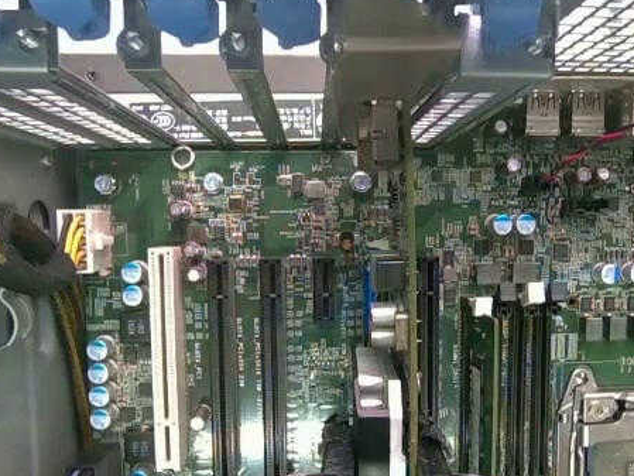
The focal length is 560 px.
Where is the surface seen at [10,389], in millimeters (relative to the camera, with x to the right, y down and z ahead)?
(-100, 50, 185)

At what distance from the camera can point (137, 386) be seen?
0.734 ft

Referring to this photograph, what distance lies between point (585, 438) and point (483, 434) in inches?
1.69

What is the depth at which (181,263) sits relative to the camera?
22.0cm

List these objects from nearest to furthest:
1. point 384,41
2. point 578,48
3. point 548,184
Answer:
point 384,41 < point 578,48 < point 548,184

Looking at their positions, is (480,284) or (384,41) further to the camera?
(480,284)

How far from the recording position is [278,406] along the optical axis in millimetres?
225

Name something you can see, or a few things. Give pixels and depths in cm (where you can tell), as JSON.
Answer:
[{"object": "gpu", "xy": [381, 391]}, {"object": "motherboard", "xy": [257, 221], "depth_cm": 22.4}]

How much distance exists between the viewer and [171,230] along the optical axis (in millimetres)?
224

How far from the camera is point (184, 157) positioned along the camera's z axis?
0.734 ft

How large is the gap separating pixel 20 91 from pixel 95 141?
7.6cm

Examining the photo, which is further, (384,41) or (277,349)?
(277,349)

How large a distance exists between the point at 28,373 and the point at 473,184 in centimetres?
17.9

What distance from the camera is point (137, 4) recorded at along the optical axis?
11.3cm

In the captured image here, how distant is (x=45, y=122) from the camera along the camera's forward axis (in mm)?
168

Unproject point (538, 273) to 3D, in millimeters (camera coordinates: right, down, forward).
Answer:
(92, 15, 224)

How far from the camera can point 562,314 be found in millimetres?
224

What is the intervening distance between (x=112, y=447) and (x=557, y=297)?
0.182 meters
